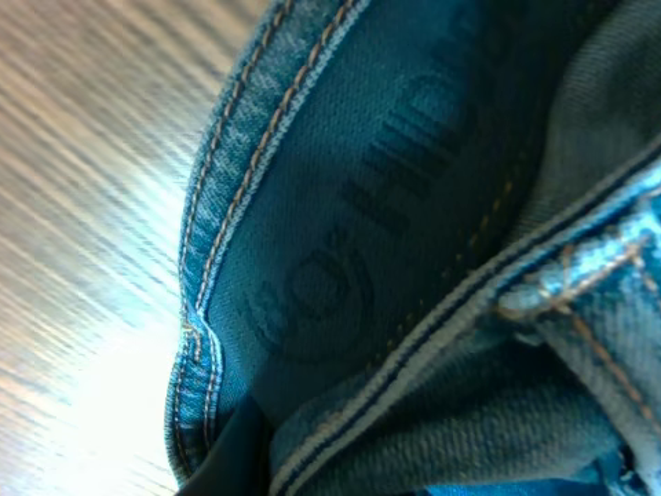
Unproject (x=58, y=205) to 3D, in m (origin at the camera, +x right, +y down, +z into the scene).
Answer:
(-0.065, -0.010, 0.103)

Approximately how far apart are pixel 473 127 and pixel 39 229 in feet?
0.339

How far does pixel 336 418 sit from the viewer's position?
0.074 m

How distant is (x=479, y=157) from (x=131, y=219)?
0.078 meters

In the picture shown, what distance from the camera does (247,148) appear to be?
0.090 meters

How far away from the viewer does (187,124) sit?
0.089 metres

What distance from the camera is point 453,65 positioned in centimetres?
8.0

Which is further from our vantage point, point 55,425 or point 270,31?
point 55,425

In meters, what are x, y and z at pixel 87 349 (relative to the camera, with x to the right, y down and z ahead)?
(-0.073, 0.031, 0.130)

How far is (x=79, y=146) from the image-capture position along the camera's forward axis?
94 mm

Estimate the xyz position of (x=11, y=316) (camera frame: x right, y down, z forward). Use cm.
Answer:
(-9.4, 2.0, 12.5)

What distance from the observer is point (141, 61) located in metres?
0.083

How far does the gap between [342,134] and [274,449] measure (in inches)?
2.30

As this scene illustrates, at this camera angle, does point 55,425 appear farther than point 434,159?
Yes

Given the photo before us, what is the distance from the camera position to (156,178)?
97 mm

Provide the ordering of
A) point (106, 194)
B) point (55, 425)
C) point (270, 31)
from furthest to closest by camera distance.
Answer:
point (55, 425)
point (106, 194)
point (270, 31)

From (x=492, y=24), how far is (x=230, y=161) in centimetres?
5.4

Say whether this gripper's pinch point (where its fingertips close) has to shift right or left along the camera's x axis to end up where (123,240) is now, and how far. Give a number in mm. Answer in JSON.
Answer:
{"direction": "left", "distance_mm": 44}

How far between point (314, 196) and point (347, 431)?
1.79 inches

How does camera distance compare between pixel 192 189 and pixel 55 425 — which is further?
pixel 55 425

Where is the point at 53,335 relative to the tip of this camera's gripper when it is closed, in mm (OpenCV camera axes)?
(-76, -8, 33)

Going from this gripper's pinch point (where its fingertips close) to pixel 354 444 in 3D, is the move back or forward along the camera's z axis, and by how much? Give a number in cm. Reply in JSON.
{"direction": "back", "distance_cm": 2.8}

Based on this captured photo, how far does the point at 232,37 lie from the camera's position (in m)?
0.080

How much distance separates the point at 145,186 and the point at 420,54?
0.208 feet

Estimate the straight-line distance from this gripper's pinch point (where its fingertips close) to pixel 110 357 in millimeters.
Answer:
70

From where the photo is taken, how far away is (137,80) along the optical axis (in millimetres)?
85

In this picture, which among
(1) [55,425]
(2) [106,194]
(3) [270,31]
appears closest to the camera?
(3) [270,31]
